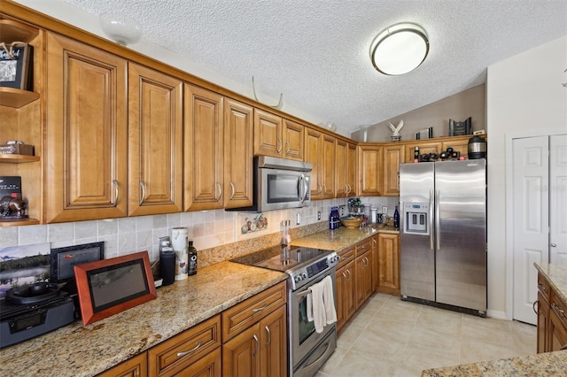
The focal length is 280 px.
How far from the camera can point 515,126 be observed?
3.28 metres

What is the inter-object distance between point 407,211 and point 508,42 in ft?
7.05

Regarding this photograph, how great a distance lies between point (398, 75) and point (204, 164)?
8.30ft

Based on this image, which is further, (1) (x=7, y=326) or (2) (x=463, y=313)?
(2) (x=463, y=313)

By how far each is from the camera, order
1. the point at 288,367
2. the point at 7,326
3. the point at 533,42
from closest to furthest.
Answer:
the point at 7,326, the point at 288,367, the point at 533,42

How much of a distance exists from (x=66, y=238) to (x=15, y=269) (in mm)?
234

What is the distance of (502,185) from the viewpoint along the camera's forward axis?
335 centimetres

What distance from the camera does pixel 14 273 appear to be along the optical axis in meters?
1.32

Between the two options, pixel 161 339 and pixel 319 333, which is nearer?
pixel 161 339

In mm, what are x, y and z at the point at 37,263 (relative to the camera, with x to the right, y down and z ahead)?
(-1234, 376, 1395)

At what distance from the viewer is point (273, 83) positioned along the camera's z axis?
283cm

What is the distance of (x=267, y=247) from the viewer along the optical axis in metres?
2.91

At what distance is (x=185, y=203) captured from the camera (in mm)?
1730

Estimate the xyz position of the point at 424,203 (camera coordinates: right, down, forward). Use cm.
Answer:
(185, 20, 363)

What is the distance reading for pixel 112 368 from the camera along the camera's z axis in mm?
1062

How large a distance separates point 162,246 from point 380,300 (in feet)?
10.3

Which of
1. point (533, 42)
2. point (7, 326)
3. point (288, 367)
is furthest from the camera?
point (533, 42)

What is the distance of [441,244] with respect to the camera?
3.53 m

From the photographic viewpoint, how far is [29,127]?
1213 millimetres

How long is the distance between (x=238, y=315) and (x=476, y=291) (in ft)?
10.4

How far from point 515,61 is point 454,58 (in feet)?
2.76

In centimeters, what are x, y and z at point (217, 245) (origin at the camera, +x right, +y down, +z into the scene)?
(-56, 48, 235)
